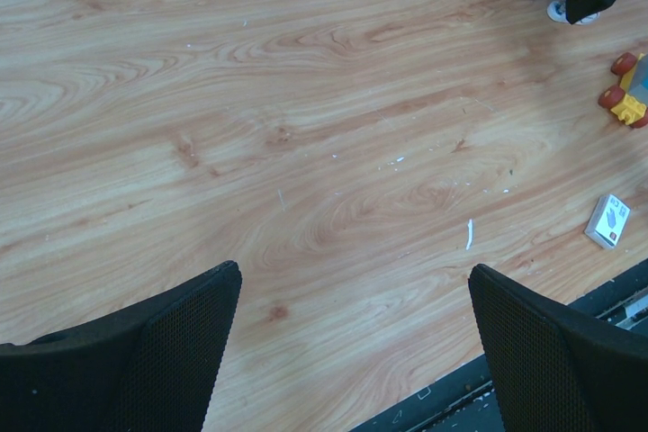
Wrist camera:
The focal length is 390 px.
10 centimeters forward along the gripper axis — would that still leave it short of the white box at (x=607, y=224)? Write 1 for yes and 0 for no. 1
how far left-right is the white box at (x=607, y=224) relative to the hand Right by 27.9 centimeters
